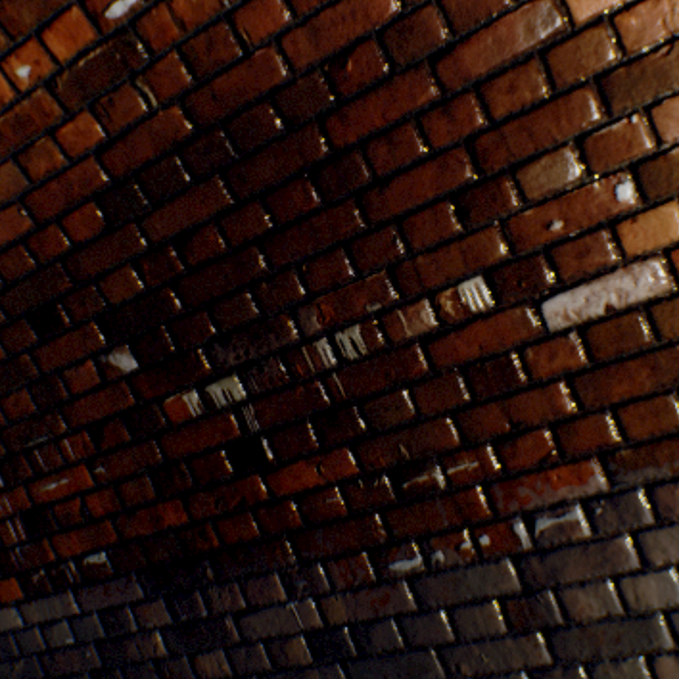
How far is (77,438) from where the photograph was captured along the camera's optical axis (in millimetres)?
1887

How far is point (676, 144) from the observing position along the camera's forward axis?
1.14 m

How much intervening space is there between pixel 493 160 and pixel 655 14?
39 centimetres

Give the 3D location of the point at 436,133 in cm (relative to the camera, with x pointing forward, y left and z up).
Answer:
(127, -21, 44)

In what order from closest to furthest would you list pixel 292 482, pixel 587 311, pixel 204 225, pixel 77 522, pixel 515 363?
pixel 587 311
pixel 515 363
pixel 204 225
pixel 292 482
pixel 77 522

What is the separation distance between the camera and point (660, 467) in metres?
1.32

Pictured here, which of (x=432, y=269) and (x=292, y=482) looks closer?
(x=432, y=269)

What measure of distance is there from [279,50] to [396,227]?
460mm

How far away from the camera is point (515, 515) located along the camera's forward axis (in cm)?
146

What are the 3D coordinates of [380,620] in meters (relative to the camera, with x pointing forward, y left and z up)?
(1.66, -0.11, -0.72)

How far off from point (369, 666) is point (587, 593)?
62cm

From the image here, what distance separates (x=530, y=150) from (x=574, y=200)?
0.14 metres

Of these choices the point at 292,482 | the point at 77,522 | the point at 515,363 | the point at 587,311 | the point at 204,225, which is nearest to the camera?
the point at 587,311

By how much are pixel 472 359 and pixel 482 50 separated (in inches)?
26.1

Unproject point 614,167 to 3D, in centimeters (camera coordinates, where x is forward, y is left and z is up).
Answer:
(119, -55, 35)

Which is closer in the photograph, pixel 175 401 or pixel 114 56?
pixel 114 56

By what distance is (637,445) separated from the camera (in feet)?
4.35

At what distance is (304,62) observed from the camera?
4.19 feet

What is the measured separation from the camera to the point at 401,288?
1.41m

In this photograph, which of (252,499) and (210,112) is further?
(252,499)

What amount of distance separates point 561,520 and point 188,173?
1.19 meters

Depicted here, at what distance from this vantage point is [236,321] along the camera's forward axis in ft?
5.19

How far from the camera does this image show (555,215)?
49.4 inches
